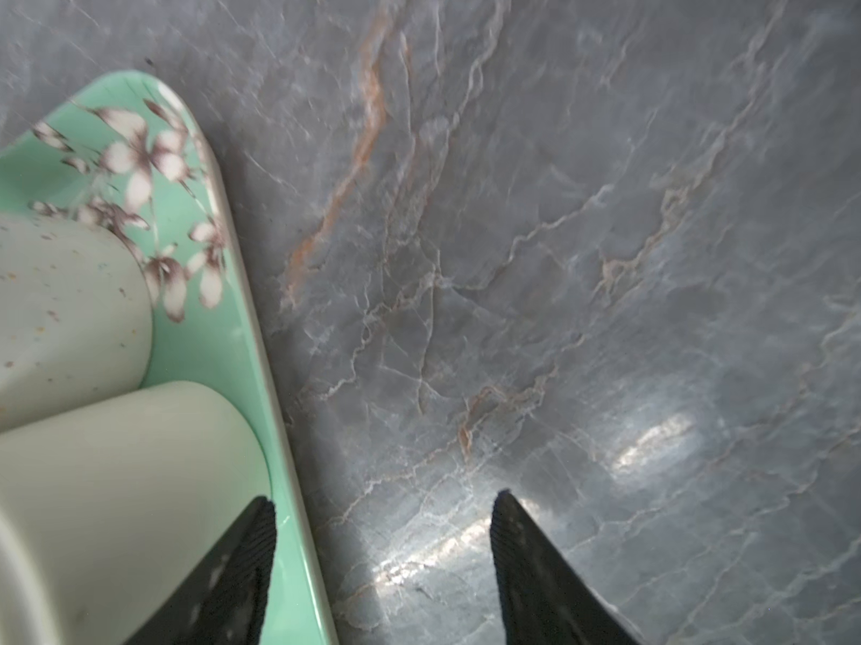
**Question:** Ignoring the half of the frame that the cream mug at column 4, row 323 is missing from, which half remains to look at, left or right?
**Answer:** Left.

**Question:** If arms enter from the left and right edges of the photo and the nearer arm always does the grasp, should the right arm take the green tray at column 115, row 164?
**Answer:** No.

